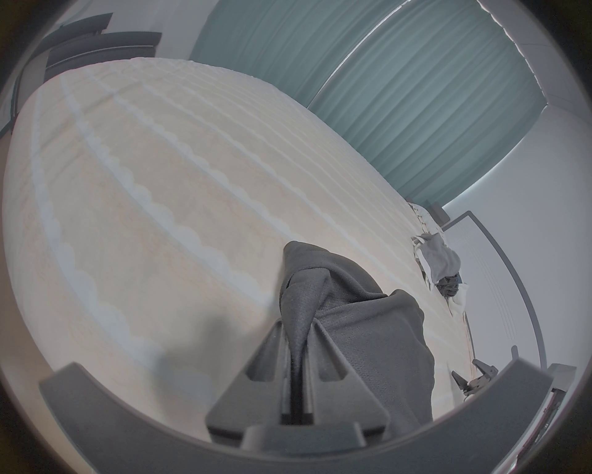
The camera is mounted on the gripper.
please estimate depth for the point at (152,249)
I need it in cm. Answer in a sentence.
Answer: The estimated depth of the point at (152,249) from the camera is 9 centimeters.
What's the camera depth reading for the point at (259,106) in cm? Answer in a sentence.
Answer: Looking through the camera, the point at (259,106) is about 37 centimeters away.
Where along the depth axis is the point at (245,225), counting from the camera in cm? Answer in a sentence.
Answer: From the viewpoint of this photo, the point at (245,225) is 15 centimeters away.
How far from the point at (152,249) is the point at (259,106) in cm? Answer in a sentence.
Answer: The estimated distance from the point at (152,249) to the point at (259,106) is 48 centimeters.
Camera-to-point at (229,103) range in cm? Answer in a sentence.
Answer: The picture puts the point at (229,103) at a depth of 28 centimeters.
